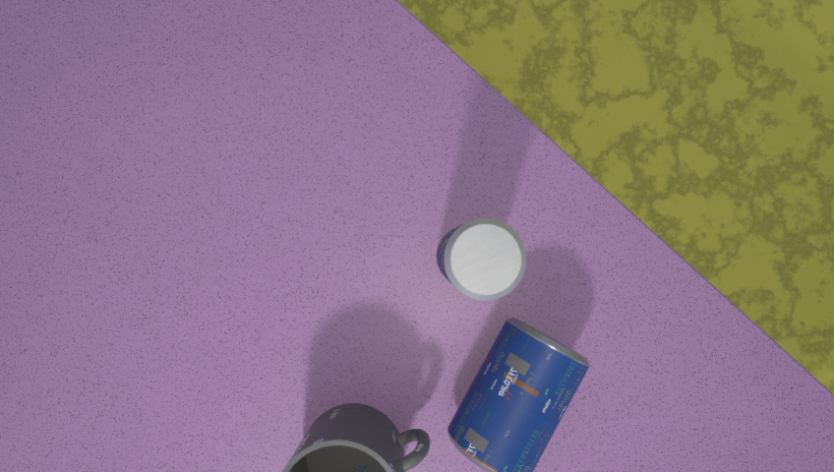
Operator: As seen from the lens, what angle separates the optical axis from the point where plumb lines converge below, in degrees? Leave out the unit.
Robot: 1
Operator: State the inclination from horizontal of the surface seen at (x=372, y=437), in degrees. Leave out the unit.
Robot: 89
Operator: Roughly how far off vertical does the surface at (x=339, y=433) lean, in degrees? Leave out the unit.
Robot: 1
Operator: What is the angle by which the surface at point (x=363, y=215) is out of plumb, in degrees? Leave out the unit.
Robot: 90
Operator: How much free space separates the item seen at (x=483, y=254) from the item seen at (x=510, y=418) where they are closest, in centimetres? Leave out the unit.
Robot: 3
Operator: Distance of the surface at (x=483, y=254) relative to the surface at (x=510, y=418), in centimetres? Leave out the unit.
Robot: 14
